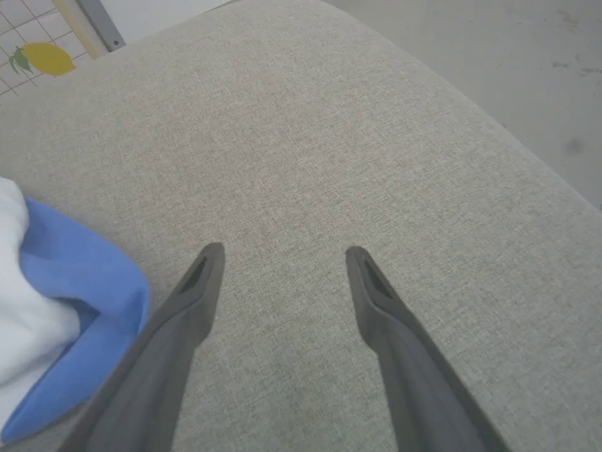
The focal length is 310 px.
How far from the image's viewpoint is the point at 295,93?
239mm

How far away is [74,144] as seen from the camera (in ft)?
0.726

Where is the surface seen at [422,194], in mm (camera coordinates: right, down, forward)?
(72, -18, 190)

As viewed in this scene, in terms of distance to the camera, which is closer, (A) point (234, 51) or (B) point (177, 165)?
(B) point (177, 165)

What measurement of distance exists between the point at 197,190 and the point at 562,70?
3.147 feet

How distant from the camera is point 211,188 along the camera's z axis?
0.192 metres

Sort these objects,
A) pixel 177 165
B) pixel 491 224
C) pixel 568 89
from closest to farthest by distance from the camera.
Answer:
1. pixel 491 224
2. pixel 177 165
3. pixel 568 89

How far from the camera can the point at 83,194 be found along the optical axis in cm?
19.4

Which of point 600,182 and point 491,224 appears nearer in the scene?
point 491,224

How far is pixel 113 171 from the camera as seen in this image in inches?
7.98

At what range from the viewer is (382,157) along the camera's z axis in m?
0.205

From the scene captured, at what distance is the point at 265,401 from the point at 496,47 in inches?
40.54

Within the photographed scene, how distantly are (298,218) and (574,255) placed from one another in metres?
0.148

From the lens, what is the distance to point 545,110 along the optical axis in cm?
71.1

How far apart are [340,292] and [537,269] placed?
0.337 feet

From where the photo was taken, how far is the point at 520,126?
700 millimetres

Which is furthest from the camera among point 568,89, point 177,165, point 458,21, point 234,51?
point 458,21

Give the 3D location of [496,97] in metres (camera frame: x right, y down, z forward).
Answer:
(0.455, -0.299, 0.749)

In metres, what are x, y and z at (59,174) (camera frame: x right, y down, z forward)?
(-0.172, -0.037, 0.206)

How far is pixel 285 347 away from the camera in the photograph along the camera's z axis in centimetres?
14.7

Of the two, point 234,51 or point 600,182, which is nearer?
point 234,51

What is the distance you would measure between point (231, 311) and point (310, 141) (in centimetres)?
12.3

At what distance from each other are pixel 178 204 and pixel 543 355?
0.203m
